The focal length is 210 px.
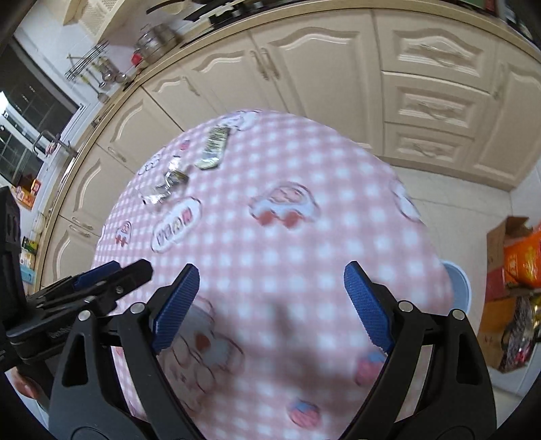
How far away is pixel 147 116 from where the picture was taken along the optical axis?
100.2 centimetres

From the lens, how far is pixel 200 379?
0.146 metres

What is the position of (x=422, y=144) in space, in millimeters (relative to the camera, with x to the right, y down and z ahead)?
(616, -264, 665)

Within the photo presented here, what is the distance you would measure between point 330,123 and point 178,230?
2.554 ft

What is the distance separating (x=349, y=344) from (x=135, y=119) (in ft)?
4.342

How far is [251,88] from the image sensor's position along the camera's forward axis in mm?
770

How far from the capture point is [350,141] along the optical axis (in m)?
0.207

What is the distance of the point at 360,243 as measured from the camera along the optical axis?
0.155m

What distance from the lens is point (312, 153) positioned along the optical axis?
21.2 centimetres

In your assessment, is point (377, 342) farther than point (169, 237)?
No

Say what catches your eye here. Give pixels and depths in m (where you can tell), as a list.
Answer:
- pale yellow-green printed snack packet (214, 149): 0.283 m
- crumpled silvery foil wrapper (166, 188)

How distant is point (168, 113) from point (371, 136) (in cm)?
115.9

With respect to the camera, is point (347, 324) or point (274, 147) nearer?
point (347, 324)

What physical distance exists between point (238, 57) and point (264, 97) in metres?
0.217

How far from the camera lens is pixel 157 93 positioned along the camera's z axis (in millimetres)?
936

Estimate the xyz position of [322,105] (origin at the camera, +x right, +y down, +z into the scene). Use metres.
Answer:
(0.199, -0.403, 0.737)

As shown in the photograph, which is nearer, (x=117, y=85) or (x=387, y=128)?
(x=387, y=128)

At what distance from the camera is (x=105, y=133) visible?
797mm
